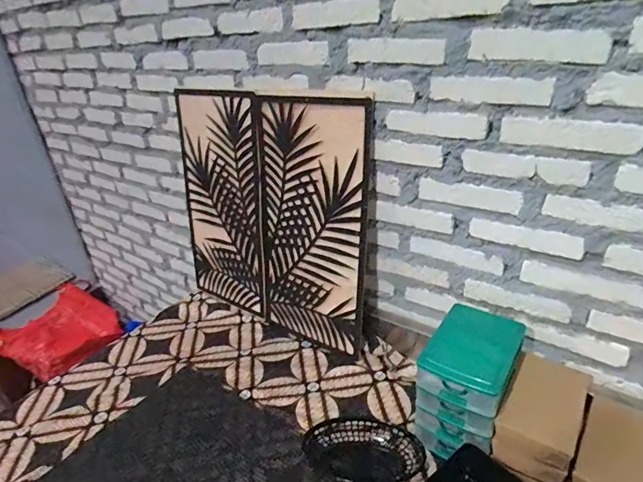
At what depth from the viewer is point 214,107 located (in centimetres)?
102.5

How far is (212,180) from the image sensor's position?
3.538ft

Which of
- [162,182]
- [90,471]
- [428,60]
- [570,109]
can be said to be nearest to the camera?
[570,109]

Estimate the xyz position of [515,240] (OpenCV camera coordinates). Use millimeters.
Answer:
(345, -1, 738)

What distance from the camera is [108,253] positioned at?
1.771m

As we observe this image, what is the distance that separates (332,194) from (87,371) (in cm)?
72.9

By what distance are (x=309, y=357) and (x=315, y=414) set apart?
16.1cm

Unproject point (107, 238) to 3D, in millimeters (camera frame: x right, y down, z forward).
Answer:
(-889, -8, 1724)

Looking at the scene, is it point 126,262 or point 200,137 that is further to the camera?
point 126,262

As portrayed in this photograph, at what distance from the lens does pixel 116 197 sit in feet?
5.060

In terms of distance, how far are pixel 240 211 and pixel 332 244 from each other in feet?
0.911

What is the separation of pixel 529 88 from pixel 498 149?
4.08 inches

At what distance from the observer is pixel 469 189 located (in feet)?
2.470

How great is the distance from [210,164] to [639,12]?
893 millimetres

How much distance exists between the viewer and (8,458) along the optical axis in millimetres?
802

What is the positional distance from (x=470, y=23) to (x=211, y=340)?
886mm

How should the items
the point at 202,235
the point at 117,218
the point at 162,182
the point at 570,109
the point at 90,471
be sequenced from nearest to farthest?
the point at 570,109, the point at 90,471, the point at 202,235, the point at 162,182, the point at 117,218

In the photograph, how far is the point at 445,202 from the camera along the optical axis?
791 mm

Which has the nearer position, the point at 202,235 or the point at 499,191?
the point at 499,191

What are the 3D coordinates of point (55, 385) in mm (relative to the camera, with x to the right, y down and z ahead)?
(-618, 334, 962)

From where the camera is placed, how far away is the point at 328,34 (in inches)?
30.48

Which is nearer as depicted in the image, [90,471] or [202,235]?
[90,471]

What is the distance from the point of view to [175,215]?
1362 millimetres
